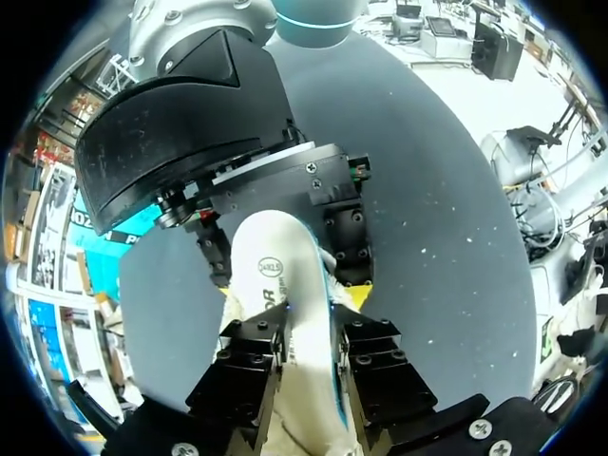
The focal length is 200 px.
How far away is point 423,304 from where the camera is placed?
12.9 cm

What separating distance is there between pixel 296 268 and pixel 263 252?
0.072 feet

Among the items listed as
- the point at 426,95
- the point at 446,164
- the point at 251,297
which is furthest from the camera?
the point at 426,95

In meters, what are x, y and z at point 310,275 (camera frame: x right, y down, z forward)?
(0.000, 0.023, 0.109)

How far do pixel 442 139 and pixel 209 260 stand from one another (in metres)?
0.236

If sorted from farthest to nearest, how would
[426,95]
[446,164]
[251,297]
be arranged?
[426,95], [446,164], [251,297]

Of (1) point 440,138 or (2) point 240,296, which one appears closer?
(2) point 240,296

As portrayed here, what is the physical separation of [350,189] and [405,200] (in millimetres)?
91

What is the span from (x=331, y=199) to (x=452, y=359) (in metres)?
0.160

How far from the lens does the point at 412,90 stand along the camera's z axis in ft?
0.568

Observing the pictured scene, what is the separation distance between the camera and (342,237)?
0.100 metres

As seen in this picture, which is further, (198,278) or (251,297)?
(198,278)

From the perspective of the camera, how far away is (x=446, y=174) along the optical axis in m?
0.143

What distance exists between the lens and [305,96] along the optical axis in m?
0.215

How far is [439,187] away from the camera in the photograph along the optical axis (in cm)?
14.4

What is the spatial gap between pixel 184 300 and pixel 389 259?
0.229 m

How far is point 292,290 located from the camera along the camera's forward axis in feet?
0.363

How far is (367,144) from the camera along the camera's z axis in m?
0.173

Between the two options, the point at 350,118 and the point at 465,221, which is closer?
the point at 465,221

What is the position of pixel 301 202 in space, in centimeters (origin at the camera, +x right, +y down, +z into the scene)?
(-0.7, -2.8, 17.9)

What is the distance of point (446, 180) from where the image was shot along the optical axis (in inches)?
5.62

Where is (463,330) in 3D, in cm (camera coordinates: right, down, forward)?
(12.3, 7.7, 11.2)

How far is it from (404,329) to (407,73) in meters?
0.300
